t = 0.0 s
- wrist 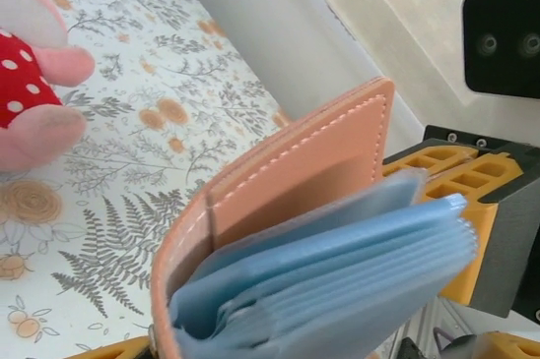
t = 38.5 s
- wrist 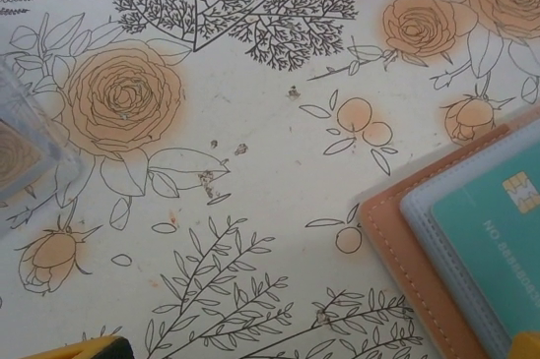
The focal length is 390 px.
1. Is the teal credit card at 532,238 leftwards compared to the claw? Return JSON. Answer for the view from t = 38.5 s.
{"answer": false}
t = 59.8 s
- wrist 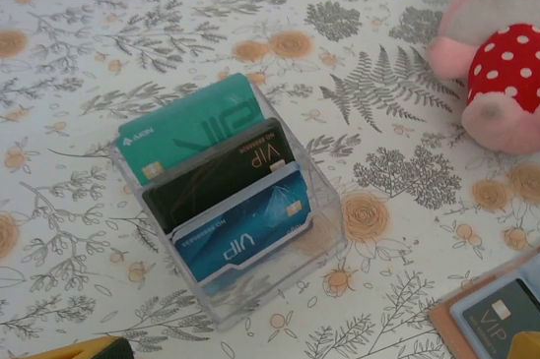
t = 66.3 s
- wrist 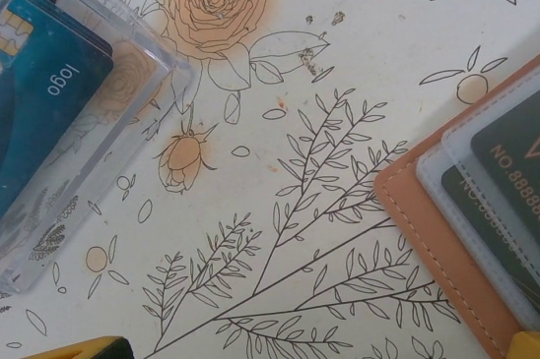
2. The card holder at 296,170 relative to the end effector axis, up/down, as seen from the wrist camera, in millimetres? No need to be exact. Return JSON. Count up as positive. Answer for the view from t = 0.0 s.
{"up_mm": 40}
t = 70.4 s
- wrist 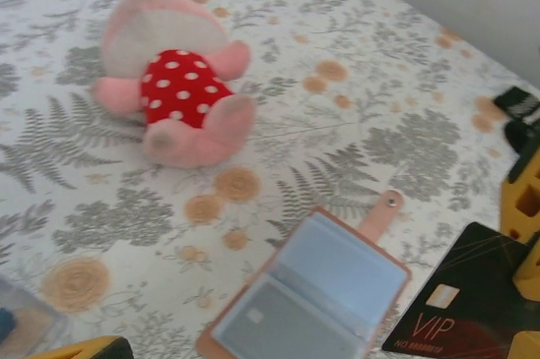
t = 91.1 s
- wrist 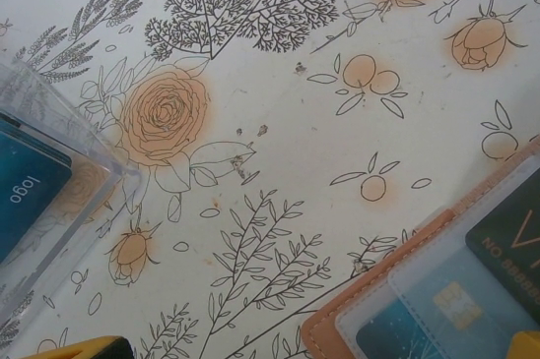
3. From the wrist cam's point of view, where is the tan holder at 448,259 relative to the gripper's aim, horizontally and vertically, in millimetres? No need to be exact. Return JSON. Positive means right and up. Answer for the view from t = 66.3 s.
{"right_mm": 34, "up_mm": 17}
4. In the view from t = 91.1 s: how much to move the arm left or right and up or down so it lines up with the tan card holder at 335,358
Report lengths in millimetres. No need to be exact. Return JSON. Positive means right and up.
{"right_mm": 5, "up_mm": -16}
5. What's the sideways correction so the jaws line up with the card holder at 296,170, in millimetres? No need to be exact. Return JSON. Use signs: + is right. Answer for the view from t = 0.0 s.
{"right_mm": -6}
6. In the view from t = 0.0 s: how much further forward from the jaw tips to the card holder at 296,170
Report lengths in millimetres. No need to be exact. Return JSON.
{"answer_mm": 18}
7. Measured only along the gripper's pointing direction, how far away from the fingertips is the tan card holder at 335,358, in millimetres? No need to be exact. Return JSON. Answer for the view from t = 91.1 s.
{"answer_mm": 14}
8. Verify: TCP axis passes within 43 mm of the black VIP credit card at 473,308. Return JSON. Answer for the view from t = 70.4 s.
{"answer": false}
